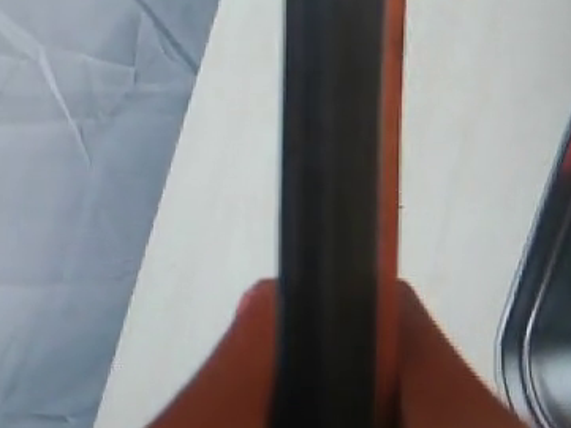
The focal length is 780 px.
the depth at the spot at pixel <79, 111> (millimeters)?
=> around 546 millimeters
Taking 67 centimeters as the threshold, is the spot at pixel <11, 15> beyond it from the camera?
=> no
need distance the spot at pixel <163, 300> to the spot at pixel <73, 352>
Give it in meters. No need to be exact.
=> around 0.15 meters
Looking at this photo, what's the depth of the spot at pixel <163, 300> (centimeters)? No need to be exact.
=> around 51 centimeters
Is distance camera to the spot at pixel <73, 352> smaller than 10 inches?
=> no
